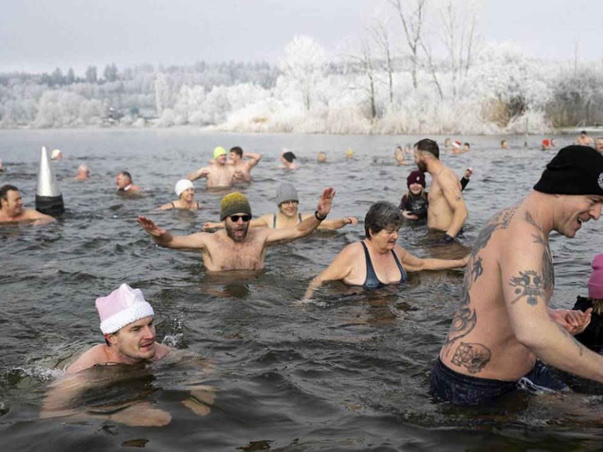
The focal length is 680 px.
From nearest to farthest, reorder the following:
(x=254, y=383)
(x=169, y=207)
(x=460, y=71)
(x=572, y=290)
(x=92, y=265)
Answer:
1. (x=254, y=383)
2. (x=572, y=290)
3. (x=92, y=265)
4. (x=169, y=207)
5. (x=460, y=71)

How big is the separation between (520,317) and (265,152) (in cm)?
3060

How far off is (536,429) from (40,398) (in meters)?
3.18

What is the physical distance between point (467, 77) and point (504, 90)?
4.88 metres

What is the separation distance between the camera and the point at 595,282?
4.82 metres

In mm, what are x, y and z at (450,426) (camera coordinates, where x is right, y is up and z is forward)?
(842, -1138, 3879)

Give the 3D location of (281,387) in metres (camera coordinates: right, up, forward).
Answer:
(-0.14, -1.13, 4.77)

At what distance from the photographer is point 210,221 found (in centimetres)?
1185

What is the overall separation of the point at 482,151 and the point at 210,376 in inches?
986

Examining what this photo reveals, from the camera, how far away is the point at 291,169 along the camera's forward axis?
21954 mm

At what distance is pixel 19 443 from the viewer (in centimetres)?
395

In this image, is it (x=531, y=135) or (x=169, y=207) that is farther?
(x=531, y=135)

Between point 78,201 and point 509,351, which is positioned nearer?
point 509,351

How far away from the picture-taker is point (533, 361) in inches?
151

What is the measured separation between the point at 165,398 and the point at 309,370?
111 cm

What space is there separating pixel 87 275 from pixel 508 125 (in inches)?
1397

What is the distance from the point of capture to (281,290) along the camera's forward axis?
7.40m

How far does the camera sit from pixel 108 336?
4.72 meters

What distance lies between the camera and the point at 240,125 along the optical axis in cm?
6420

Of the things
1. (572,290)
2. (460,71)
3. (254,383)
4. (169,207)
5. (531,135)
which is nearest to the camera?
(254,383)

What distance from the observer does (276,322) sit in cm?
629

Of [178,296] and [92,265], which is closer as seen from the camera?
[178,296]

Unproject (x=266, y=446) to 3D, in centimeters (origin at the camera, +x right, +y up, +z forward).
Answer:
(-20, -124, 384)
